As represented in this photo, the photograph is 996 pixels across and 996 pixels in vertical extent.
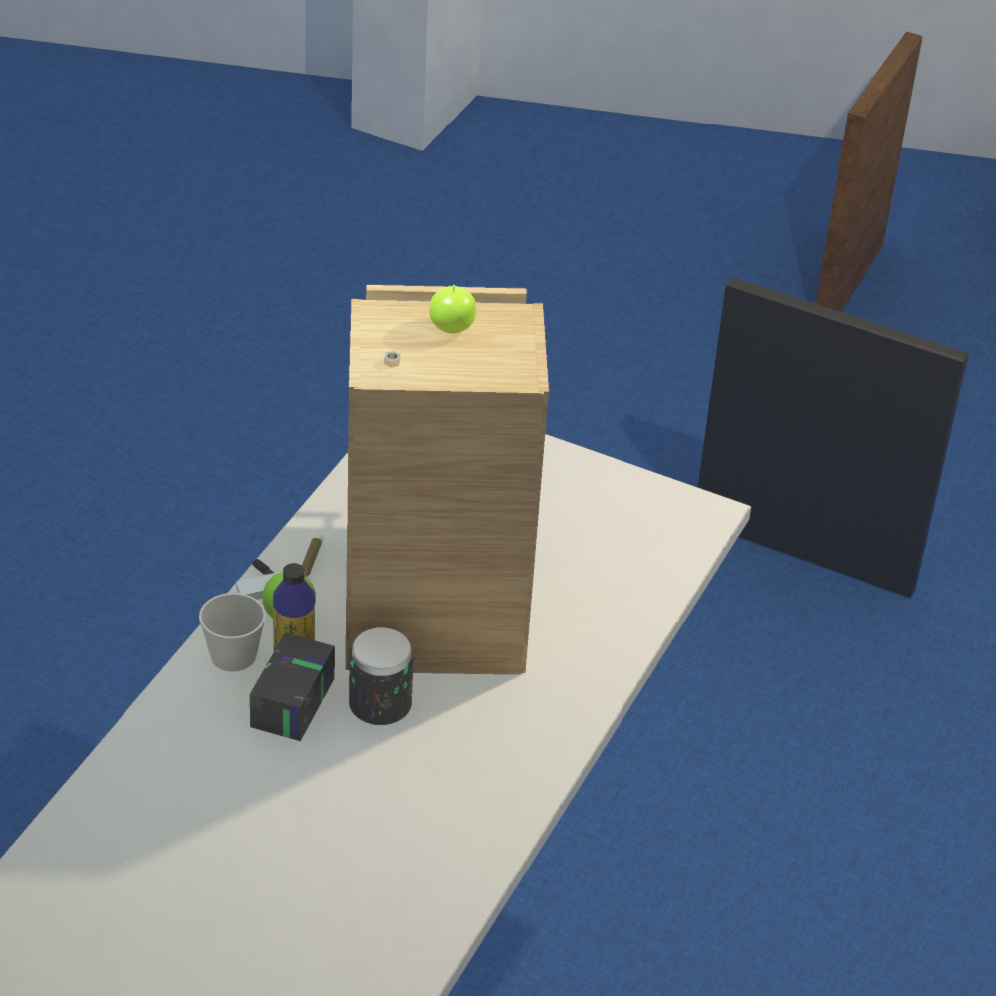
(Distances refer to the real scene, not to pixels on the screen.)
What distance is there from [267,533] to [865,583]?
1207 millimetres

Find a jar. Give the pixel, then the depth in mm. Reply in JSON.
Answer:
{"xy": [380, 676], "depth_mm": 3289}

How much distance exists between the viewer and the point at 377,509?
10.587 feet

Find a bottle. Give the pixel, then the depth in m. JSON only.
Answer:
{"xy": [293, 606], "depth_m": 3.359}

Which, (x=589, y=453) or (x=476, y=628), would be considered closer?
(x=476, y=628)

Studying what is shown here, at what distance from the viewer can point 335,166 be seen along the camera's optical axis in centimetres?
594.0

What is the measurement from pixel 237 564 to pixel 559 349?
98.8 cm

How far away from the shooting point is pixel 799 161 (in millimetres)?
6061

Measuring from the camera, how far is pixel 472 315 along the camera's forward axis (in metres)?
3.166

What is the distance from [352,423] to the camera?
3.134 m

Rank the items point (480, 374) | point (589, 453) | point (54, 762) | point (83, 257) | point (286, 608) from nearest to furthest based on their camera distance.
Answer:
1. point (480, 374)
2. point (286, 608)
3. point (589, 453)
4. point (54, 762)
5. point (83, 257)

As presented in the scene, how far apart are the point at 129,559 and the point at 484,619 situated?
5.431ft

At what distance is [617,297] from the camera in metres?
5.598

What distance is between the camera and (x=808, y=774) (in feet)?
14.816

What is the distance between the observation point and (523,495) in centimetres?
321.8

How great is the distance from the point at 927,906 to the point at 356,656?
146.5 centimetres

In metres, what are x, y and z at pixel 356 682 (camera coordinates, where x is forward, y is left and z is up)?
(3.312, 0.192, -0.250)

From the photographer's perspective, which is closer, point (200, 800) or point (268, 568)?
point (200, 800)

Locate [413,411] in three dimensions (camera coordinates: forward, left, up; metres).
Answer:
(3.119, 0.107, 0.110)
